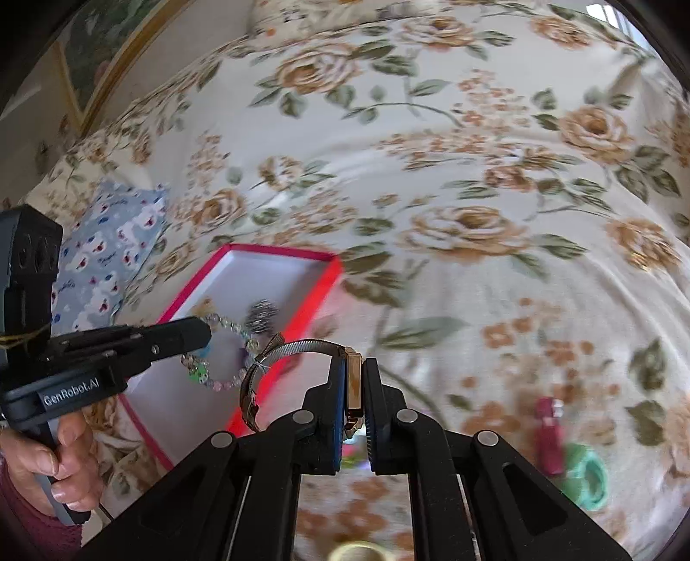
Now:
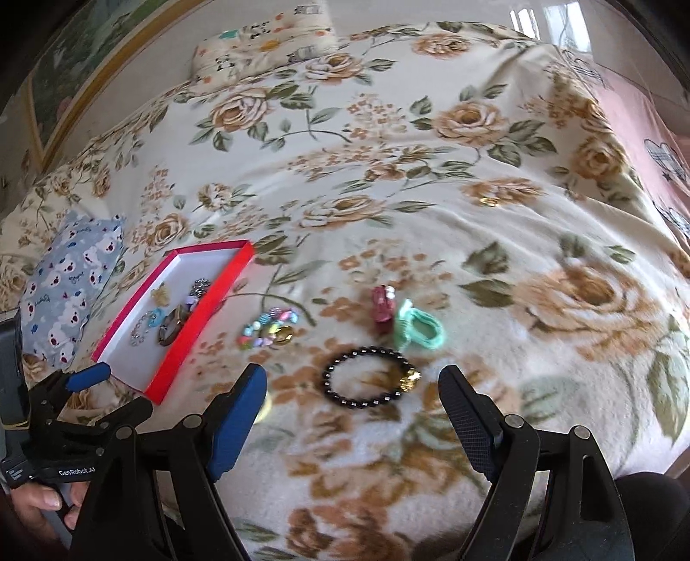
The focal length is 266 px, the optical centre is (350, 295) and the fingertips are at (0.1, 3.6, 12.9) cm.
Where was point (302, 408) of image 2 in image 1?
out of view
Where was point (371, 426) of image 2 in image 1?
out of view
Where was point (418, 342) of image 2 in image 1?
[584, 501]
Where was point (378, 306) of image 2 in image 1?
[544, 432]
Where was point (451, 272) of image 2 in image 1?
[619, 383]
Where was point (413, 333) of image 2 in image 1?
[584, 490]
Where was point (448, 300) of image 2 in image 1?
[615, 433]
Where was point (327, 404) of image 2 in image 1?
out of view
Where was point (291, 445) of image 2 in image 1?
out of view
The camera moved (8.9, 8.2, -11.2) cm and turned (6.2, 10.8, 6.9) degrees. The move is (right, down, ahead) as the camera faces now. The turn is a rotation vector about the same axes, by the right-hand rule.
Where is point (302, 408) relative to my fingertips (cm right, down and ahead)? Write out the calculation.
Match in image 1: out of view, so can't triangulate
Depth by eye ~ 18.6 cm
Right of the camera ~ -3.6 cm
Down from the camera ~ 8.4 cm
From the fingertips = (right, down, depth) - fingertips = (-3.6, 8.4, 18.6) - (0.1, 3.6, 12.9) = (-3.7, 4.8, 5.7) cm
Between the fingers? no
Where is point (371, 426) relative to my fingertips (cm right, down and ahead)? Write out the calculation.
Match in image 1: out of view, so can't triangulate
Depth by eye ~ 16.2 cm
Right of the camera ~ 1.5 cm
Down from the camera ~ 8.7 cm
From the fingertips = (right, down, depth) - fingertips = (1.5, 8.7, 16.2) - (0.1, 3.6, 12.9) = (1.4, 5.1, 3.3) cm
Between the fingers? no
